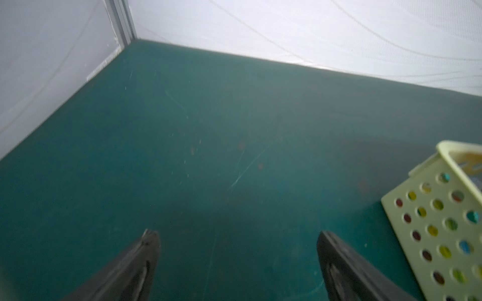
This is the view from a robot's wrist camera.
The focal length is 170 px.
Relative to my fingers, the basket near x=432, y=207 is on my right.
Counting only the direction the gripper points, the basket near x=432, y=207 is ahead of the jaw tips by 4 centimeters.
